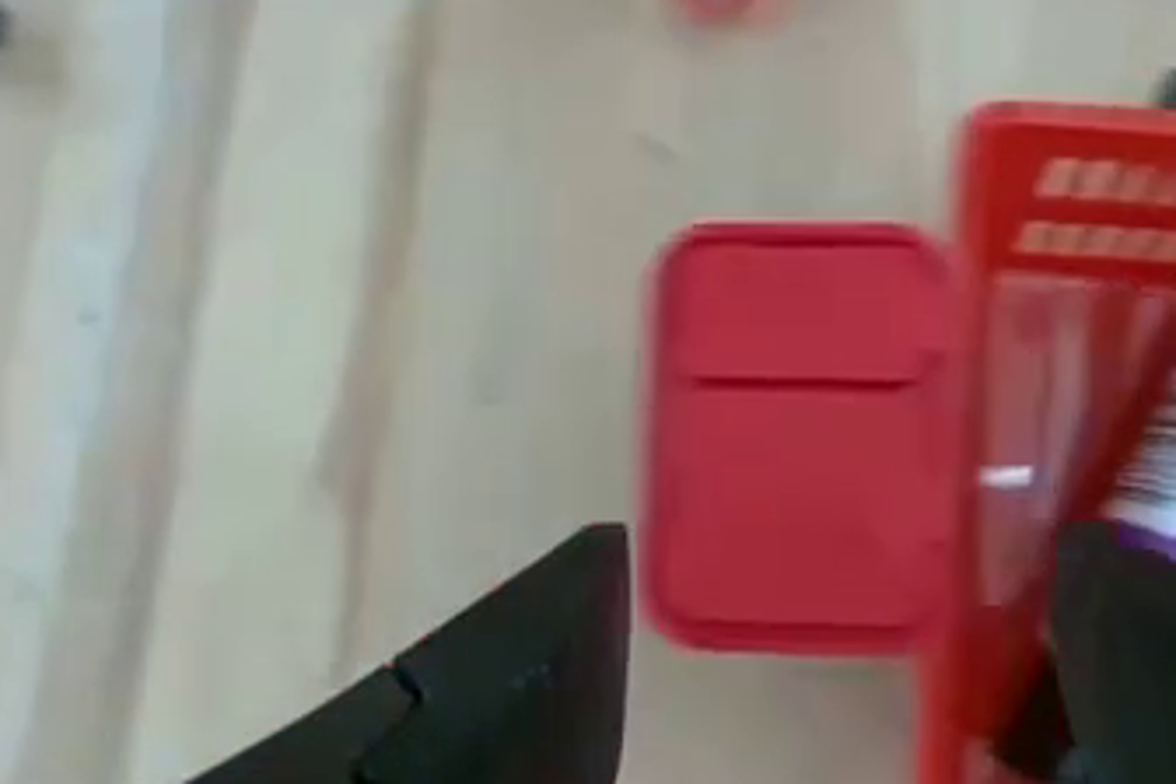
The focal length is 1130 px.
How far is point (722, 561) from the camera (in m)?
0.166
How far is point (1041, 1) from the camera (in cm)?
26.3
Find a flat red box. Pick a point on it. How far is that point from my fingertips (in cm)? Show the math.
Where the fingertips would meet: at (834, 569), depth: about 10.9 cm
Flat red box: at (792, 470), depth: about 16.7 cm
Forward = object depth - fingertip depth = 16.7 - 10.9 = 5.8 cm
Right of the fingertips: about 0.0 cm
Down from the fingertips: about -0.5 cm
Straight-line distance = sqrt(forward^2 + right^2 + down^2) = sqrt(5.8^2 + 0.0^2 + (-0.5)^2) = 5.8 cm
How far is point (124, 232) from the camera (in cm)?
27.3
